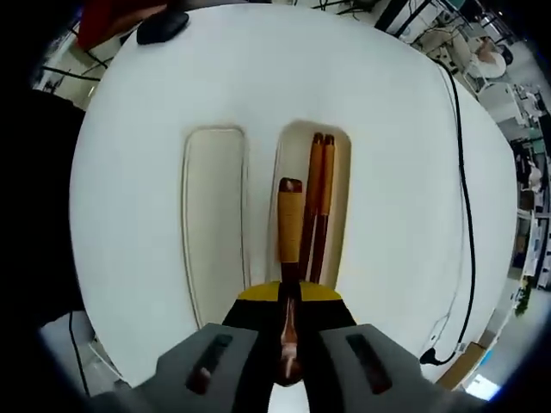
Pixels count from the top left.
Pixel 247,139 — depth? [centimeters]
Approx. 13.7 centimeters
Pixel 227,244 — depth? [centimeters]
Approx. 13.5 centimeters
The tan cutlery case located at 337,172 — depth? [centimeters]
Approx. 14.4 centimeters
The wooden-handled utensil located at 290,219 — depth? [centimeters]
Approx. 10.3 centimeters
Pixel 164,162 — depth? [centimeters]
Approx. 13.1 centimeters
Pixel 155,245 — depth? [centimeters]
Approx. 12.8 centimeters
What is the Euclidean distance between the tan cutlery case located at 337,172 and the wooden-handled utensil located at 290,219? [centimeters]
Approx. 6.7 centimeters
Distance between pixel 164,162 and pixel 227,244 please
[centimeters]
Approx. 9.0 centimeters
